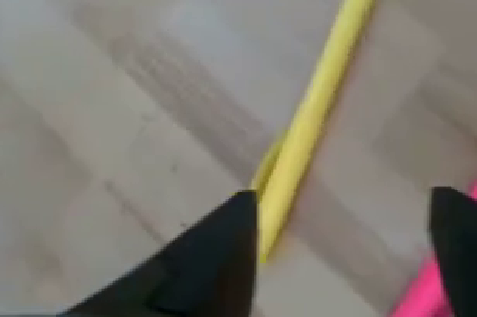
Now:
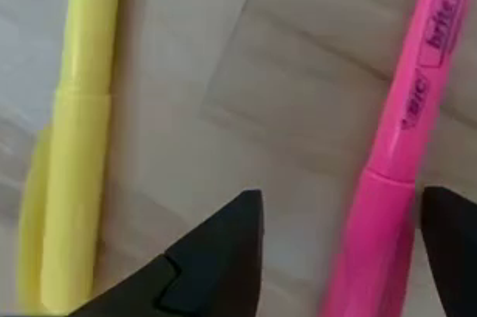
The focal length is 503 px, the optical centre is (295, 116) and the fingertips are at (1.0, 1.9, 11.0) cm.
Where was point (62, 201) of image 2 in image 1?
[281, 176]
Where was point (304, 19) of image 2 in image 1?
[448, 106]
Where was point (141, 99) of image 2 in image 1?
[339, 129]
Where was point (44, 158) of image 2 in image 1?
[272, 149]
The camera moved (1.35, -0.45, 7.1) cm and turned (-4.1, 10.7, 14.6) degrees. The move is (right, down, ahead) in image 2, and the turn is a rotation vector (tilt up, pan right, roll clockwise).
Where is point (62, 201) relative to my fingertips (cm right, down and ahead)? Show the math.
Same point in image 1: (281, 176)
Lens distortion: small
Without the rotation = (281, 176) rotated by (4.1, -10.7, -14.6) degrees = (198, 155)
Shift in x = 198 - 62 = 136 px
Pixels from centre = 198 - 295 = -97 px
Depth = (focal length × move right - pixels from centre × move ahead) / shift = (503 × 1.35 - (-97) × 7.1) / 136 = (679.05 - (-688.7)) / 136 = 1367.75 / 136 = 10.1 cm
Right of the camera = (x - centre x) × depth / focal length = (62 - 295) × 10.1 / 503 = -4.7 cm
Down from the camera = (y - centre y) × depth / focal length = (201 - 116) × 10.1 / 503 = 1.7 cm
Offset = (right, down, depth) - fingertips = (-4.7, 1.7, 10.1) - (1.0, 1.9, 11.0) = (-5.7, -0.2, -0.9) cm
If I closed now, would that point be between the fingertips? no
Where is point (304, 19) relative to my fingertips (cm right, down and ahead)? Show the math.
Same point in image 1: (448, 106)
Lens distortion: small
Without the rotation = (448, 106) rotated by (4.1, -10.7, -14.6) degrees = (340, 46)
Shift in x = 340 - 304 = 36 px
Pixels from centre = 340 - 295 = 45 px
Depth = (focal length × move right - pixels from centre × move ahead) / shift = (503 × 1.35 - 45 × 7.1) / 36 = (679.05 - 319.5) / 36 = 359.55 / 36 = 10.0 cm
Right of the camera = (x - centre x) × depth / focal length = (304 - 295) × 10.0 / 503 = 0.2 cm
Down from the camera = (y - centre y) × depth / focal length = (19 - 116) × 10.0 / 503 = -1.9 cm
Offset = (right, down, depth) - fingertips = (0.2, -1.9, 10.0) - (1.0, 1.9, 11.0) = (-0.8, -3.8, -1.0) cm
If I closed now, would that point be between the fingertips? no
